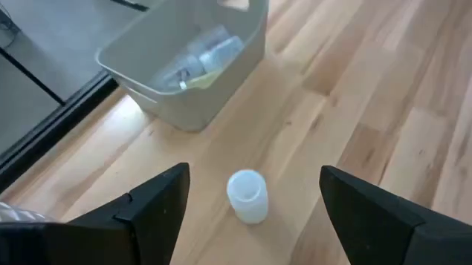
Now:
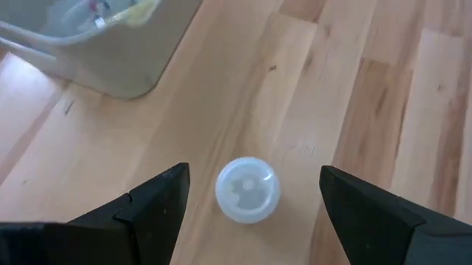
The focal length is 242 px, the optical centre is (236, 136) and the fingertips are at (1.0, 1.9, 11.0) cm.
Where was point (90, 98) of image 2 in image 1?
[165, 128]
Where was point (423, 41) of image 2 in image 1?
[411, 117]
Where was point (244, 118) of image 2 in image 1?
[261, 155]
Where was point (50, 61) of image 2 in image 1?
[151, 103]
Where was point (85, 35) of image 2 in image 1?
[175, 91]
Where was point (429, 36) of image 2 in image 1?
[416, 113]
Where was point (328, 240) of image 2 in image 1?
[308, 247]
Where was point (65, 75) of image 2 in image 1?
[155, 112]
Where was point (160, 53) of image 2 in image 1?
[215, 104]
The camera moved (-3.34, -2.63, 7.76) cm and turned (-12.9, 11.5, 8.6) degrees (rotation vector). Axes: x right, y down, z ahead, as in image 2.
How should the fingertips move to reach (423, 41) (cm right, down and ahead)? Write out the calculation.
In image 1: (411, 117)
Lens distortion: small
Corrected for the turn = (411, 117) rotated by (12.9, -11.5, -8.6) degrees = (344, 44)
Shift in x = 344 − 423 = -79 px
Pixels from centre = 344 − 236 = 108 px
Depth = (focal length × move right − pixels from centre × move ahead) / shift = (242 × (-3.34) − 108 × 7.76) / (-79) = (-808.28 − 838.08) / (-79) = -1646.36 / (-79) = 20.8 cm
Right of the camera ≈ 16.3 cm
Down from the camera ≈ -8.3 cm
Offset = (right, down, depth) − fingertips = (16.3, -8.3, 20.8) − (1.0, 1.9, 11.0) = (15.3, -10.2, 9.8) cm
If I closed now, would that point be between the fingertips? no
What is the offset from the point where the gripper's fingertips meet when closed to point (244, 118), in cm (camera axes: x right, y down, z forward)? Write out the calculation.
In image 1: (261, 155)
Lens distortion: small
Corrected for the turn = (261, 155) rotated by (12.9, -11.5, -8.6) degrees = (211, 100)
Shift in x = 211 − 244 = -33 px
Pixels from centre = 211 − 236 = -25 px
Depth = (focal length × move right − pixels from centre × move ahead) / shift = (242 × (-3.34) − (-25) × 7.76) / (-33) = (-808.28 − (-194)) / (-33) = -614.28 / (-33) = 18.6 cm
Right of the camera = (x − centre x) × depth / focal length = (244 − 236) × 18.6 / 242 = 0.6 cm
Down from the camera = (y − centre y) × depth / focal length = (118 − 136) × 18.6 / 242 = -1.4 cm
Offset = (right, down, depth) − fingertips = (0.6, -1.4, 18.6) − (1.0, 1.9, 11.0) = (-0.4, -3.3, 7.6) cm
If I closed now, would that point be between the fingertips? no
